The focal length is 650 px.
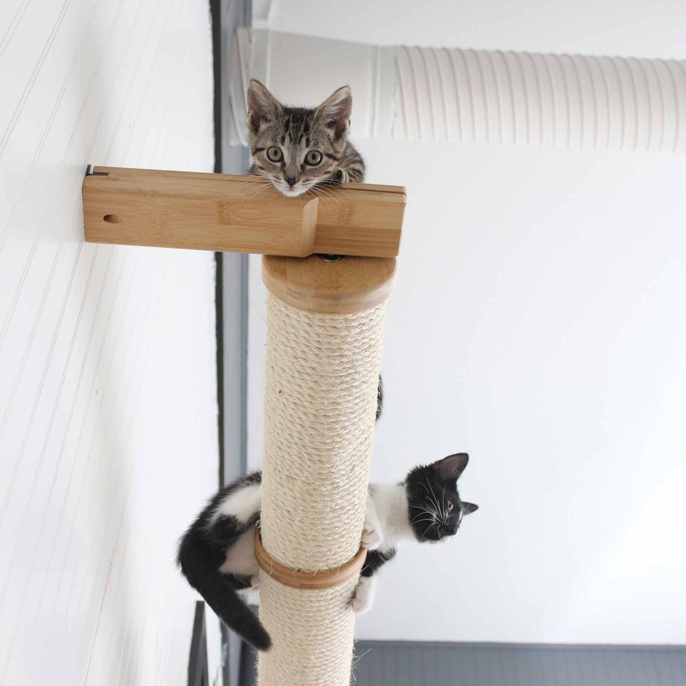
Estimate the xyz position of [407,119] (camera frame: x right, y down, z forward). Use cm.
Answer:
(12, -43, 125)

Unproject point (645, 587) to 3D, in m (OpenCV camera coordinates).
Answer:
(1.28, 1.04, 2.75)

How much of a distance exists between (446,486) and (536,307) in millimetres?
944

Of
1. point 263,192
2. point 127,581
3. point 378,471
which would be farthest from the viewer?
point 378,471

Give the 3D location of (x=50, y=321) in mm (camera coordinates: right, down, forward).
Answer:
(-242, -18, 538)

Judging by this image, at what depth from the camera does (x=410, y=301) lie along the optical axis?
1933 millimetres

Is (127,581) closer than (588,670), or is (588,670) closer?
(127,581)

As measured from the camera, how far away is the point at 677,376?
215 cm

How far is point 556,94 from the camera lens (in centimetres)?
121

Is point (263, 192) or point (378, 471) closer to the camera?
point (263, 192)

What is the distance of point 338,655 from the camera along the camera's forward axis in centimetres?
92

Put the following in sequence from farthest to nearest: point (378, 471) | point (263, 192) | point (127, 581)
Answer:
point (378, 471), point (127, 581), point (263, 192)

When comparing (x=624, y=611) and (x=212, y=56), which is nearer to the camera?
(x=212, y=56)

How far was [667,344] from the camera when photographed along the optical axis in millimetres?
2076

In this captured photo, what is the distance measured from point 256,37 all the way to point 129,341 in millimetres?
730

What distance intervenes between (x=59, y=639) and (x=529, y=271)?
1590 mm

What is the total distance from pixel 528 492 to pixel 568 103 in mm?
1618

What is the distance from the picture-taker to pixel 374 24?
1.46m

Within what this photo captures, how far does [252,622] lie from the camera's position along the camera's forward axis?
0.78m

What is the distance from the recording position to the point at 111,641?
80 cm

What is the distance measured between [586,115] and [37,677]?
1.22m

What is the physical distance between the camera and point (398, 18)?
4.77 ft

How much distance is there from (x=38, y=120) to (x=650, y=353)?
6.65 ft
